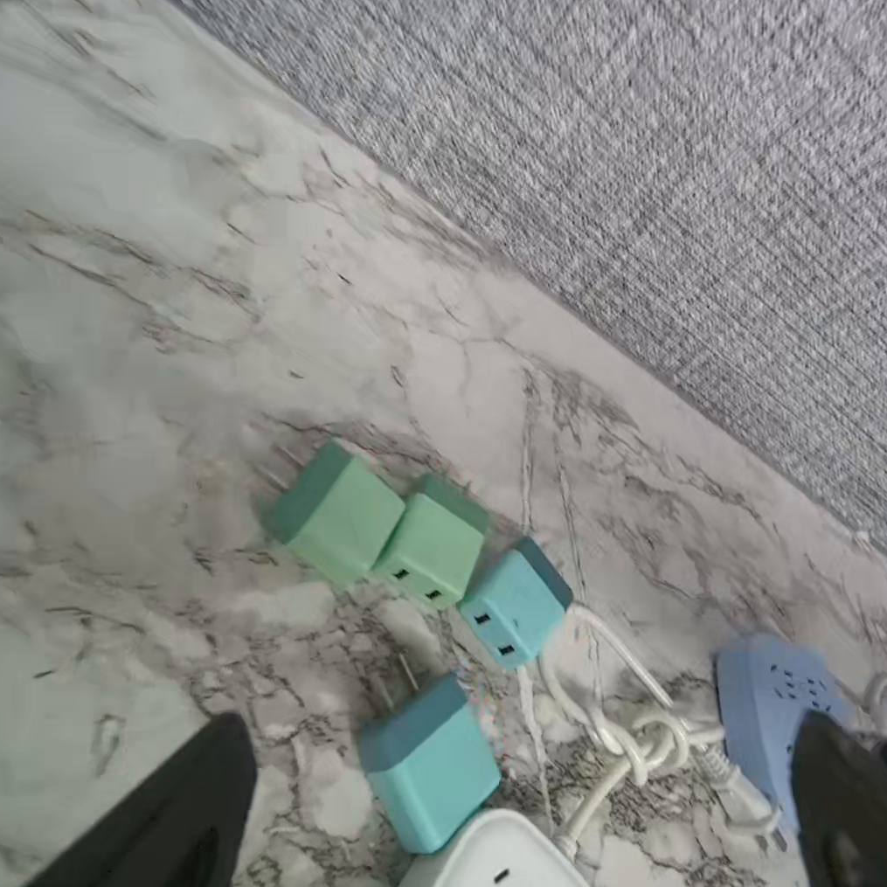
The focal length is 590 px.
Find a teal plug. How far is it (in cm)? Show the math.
Pixel: (425, 752)
Edge pixels: (376, 795), (486, 739)
Size in pixels = √((486 - 376)² + (795 - 739)²) = 123 px
Real size ≈ 4.4 cm
Depth = focal length · real size / size in pixels = 590 · 4.4 / 123 = 21.1 cm
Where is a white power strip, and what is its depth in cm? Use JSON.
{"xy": [501, 876], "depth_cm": 20.8}
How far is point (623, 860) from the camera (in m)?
0.272
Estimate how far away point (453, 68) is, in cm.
38.5
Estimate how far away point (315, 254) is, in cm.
32.4
